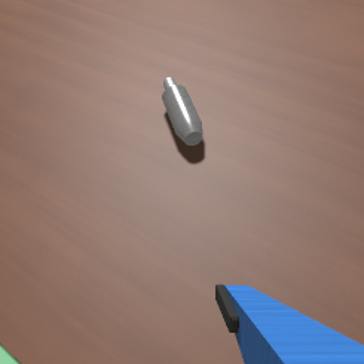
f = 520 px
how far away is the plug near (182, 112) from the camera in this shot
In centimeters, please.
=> 21.7
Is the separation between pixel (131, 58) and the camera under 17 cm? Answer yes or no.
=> no
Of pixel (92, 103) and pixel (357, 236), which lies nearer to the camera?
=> pixel (357, 236)
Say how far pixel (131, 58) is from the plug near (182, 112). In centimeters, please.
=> 6.5
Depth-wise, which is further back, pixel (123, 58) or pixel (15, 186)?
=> pixel (123, 58)
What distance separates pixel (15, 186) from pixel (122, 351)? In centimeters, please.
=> 8.8
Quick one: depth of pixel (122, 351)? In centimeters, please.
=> 16.5
